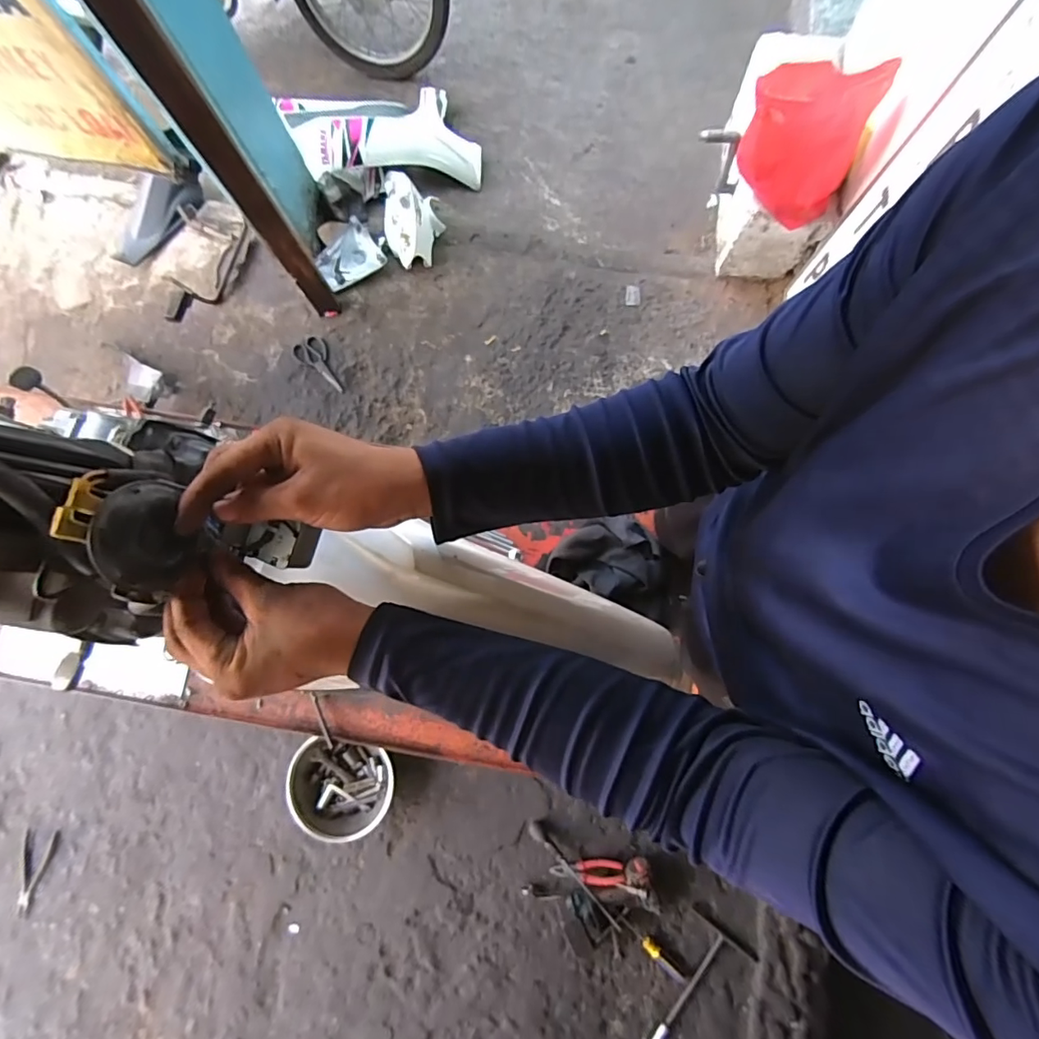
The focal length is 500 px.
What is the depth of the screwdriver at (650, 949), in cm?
124.4
